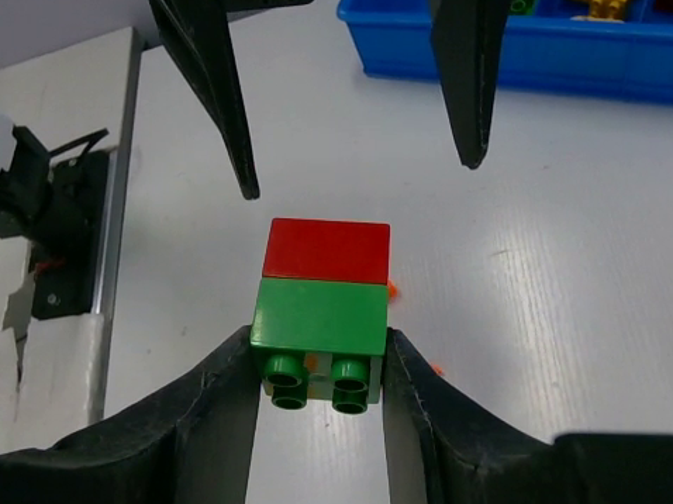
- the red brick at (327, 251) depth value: 14 centimeters
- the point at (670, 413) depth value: 38 centimeters
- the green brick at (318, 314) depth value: 13 centimeters
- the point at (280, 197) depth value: 55 centimeters
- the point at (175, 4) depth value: 15 centimeters
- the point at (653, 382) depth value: 39 centimeters
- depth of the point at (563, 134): 49 centimeters
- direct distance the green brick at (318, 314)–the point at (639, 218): 40 centimeters
